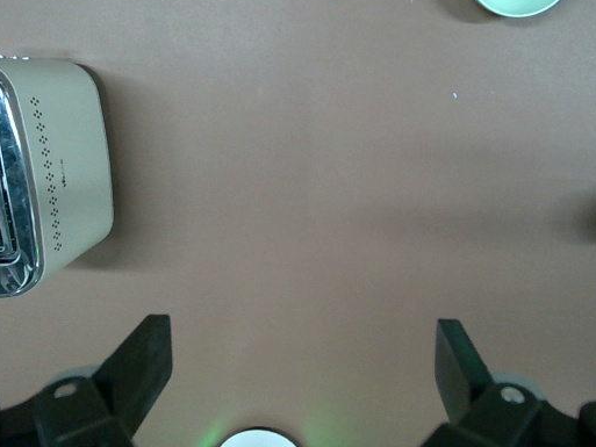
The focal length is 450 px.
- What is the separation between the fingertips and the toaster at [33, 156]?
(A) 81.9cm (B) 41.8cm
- (B) 41.8cm
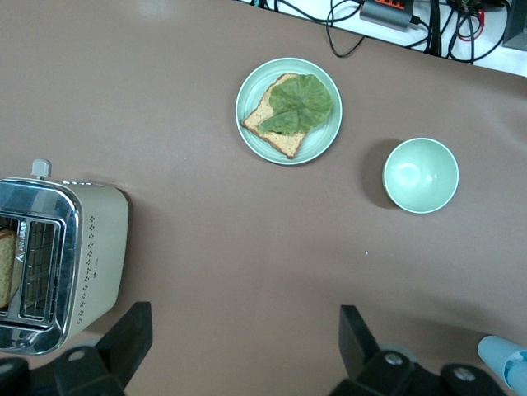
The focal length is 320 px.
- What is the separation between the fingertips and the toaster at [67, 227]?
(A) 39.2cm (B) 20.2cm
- (A) 39.2cm
